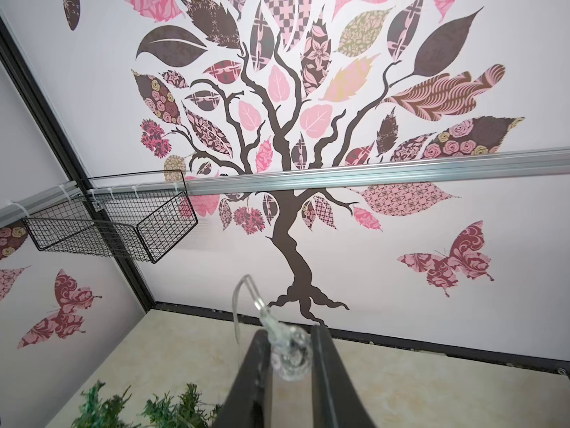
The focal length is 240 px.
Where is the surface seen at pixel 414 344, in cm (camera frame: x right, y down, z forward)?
(32.7, 30.7, 60.4)

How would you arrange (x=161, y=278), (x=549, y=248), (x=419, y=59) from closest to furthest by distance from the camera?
1. (x=419, y=59)
2. (x=549, y=248)
3. (x=161, y=278)

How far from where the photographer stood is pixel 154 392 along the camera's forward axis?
0.62m

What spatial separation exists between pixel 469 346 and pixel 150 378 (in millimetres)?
814

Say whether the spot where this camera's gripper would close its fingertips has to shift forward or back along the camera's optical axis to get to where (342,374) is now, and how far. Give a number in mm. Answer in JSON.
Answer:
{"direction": "back", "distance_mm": 22}

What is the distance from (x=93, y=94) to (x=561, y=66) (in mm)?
887

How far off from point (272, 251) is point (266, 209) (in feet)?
0.40

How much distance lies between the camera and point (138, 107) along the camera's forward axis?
552 mm

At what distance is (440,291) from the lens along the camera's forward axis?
1.842 ft

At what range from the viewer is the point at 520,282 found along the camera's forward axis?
19.56 inches

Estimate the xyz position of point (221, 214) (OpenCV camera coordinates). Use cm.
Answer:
(-16.8, 0.0, 64.3)

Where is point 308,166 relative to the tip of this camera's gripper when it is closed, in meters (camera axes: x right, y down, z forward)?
(0.047, -0.145, 0.418)

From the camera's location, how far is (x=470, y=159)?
1.265ft

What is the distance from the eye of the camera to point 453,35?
0.34 m

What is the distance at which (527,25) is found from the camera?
1.039 feet

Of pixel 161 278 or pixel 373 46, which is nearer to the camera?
pixel 373 46

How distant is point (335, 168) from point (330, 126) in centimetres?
7.7

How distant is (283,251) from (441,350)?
447mm

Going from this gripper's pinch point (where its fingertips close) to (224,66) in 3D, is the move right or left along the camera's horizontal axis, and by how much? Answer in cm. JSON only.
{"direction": "left", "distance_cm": 12.0}

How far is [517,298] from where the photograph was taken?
51.1 centimetres

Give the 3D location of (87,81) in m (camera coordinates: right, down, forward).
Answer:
(-0.452, -0.285, 0.555)

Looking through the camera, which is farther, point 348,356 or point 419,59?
point 348,356

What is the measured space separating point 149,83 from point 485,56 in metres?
0.62

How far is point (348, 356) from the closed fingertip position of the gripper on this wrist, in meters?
0.59

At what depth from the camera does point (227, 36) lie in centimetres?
43.7

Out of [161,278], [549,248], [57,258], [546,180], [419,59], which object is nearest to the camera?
[419,59]

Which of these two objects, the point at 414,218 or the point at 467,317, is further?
the point at 467,317
